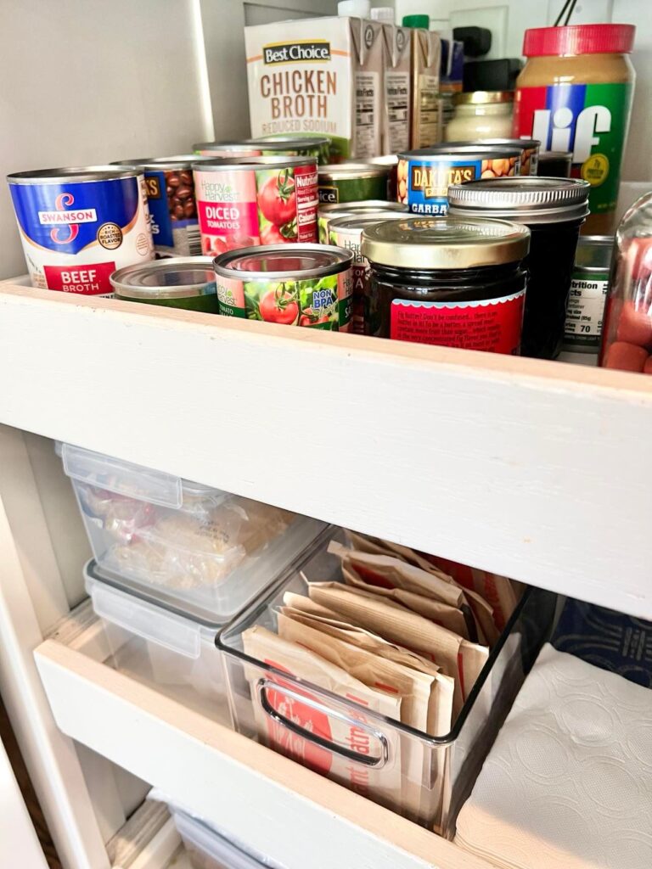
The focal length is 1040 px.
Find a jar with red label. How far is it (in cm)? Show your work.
Pixel: (446, 282)
Edge pixels: (372, 271), (523, 292)
Span in the image = sqrt((523 - 372)**2 + (292 - 271)**2) = 152 px
Real span ~ 7.6 cm
Depth = focal length * real span / span in the image = 1040 * 7.6 / 152 = 52.0 cm
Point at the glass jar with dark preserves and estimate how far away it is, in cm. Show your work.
Pixel: (546, 245)
Edge pixels: (518, 179), (558, 355)
Span in the image = sqrt((558 - 518)**2 + (355 - 179)**2) = 180 px
Real span ~ 10.2 cm
Depth = focal length * real span / span in the image = 1040 * 10.2 / 180 = 58.9 cm
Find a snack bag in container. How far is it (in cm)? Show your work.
Pixel: (323, 722)
Edge pixels: (243, 641), (399, 790)
Span in the image = sqrt((399 - 243)**2 + (790 - 641)**2) = 216 px
Real span ~ 12.9 cm
Depth = focal length * real span / span in the image = 1040 * 12.9 / 216 = 62.1 cm
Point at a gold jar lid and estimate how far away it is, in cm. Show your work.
Pixel: (444, 243)
Edge pixels: (362, 243), (528, 242)
Span in the image = sqrt((528 - 362)**2 + (243 - 242)**2) = 166 px
Real span ~ 8.2 cm
Depth = focal length * real span / span in the image = 1040 * 8.2 / 166 = 51.4 cm
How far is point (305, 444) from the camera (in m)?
0.492
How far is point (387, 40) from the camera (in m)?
0.761
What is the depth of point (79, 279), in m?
0.603
